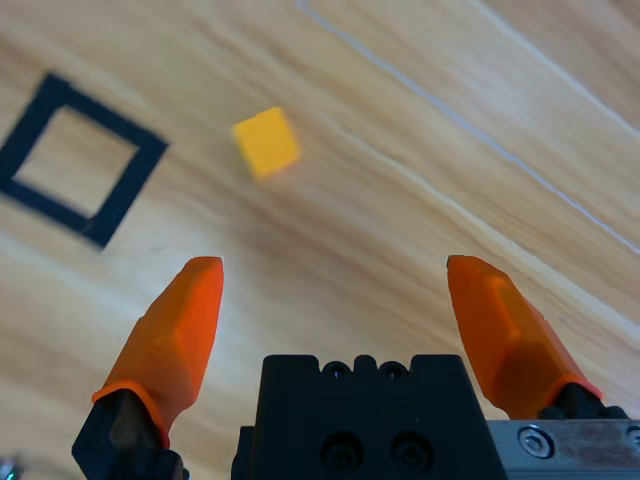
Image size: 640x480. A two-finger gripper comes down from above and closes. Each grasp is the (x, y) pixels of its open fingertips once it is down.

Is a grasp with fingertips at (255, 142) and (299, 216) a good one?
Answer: No

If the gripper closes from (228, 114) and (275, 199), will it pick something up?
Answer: Yes

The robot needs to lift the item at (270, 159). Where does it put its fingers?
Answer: [[234, 165], [299, 134]]

